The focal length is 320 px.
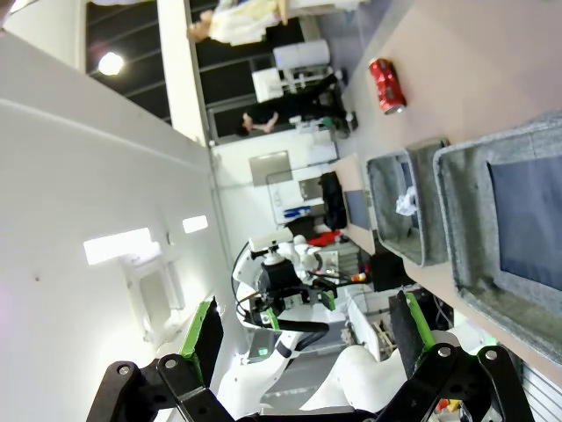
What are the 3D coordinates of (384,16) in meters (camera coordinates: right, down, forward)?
(0.922, -1.770, 2.320)

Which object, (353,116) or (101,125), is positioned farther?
(353,116)

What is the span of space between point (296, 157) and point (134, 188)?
3091 mm

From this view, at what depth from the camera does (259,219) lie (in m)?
5.60

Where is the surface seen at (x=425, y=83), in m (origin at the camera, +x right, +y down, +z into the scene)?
(0.274, -0.254, 0.522)

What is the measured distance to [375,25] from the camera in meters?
2.57

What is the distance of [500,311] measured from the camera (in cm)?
33.7

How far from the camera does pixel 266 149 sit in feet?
17.96

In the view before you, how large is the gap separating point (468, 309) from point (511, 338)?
5.69 inches

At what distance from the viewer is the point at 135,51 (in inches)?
187.05

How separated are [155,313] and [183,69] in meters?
4.19

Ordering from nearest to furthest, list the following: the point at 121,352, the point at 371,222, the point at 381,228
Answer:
1. the point at 381,228
2. the point at 371,222
3. the point at 121,352

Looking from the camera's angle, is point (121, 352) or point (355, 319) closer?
point (121, 352)

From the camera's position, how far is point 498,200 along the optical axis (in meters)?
0.38

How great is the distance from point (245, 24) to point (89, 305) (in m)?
2.76

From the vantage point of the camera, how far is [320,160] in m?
5.35

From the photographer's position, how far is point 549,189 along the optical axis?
0.883 feet

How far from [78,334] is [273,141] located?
4457 mm

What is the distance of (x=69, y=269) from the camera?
5.798 feet

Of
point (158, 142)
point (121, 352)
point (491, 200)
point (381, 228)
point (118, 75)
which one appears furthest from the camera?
point (118, 75)

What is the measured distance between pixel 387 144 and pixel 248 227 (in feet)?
16.05

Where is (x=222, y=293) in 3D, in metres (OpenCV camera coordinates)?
(-0.848, 1.118, 4.777)

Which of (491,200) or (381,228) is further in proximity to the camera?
(381,228)
